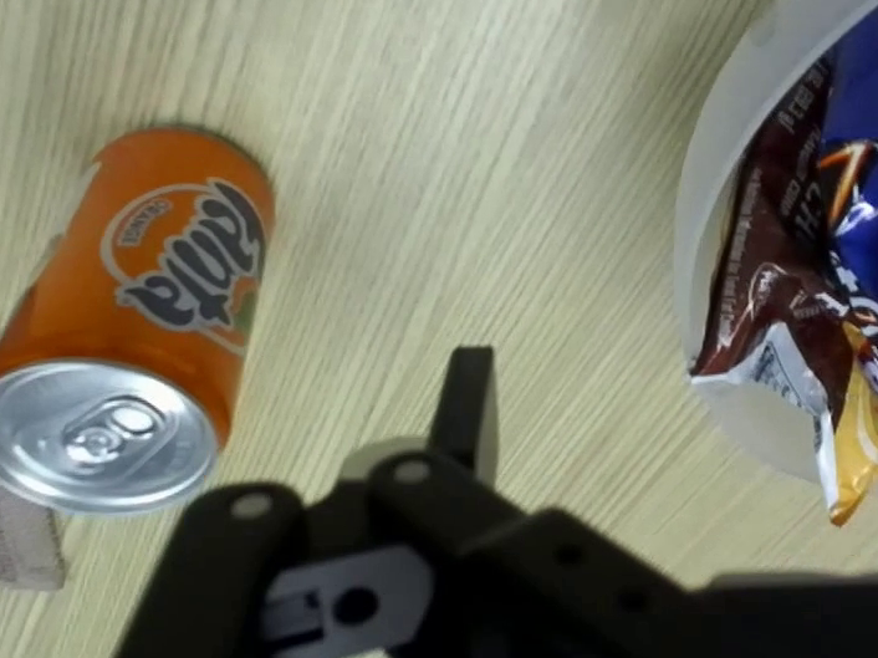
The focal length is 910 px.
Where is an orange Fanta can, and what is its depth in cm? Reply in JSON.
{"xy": [151, 286], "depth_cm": 21.9}
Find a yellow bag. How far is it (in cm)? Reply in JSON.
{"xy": [868, 440], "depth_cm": 26.4}
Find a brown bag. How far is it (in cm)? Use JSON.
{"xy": [775, 300], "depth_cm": 24.6}
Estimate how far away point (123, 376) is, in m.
0.204
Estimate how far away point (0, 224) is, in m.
0.291
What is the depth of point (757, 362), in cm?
25.8
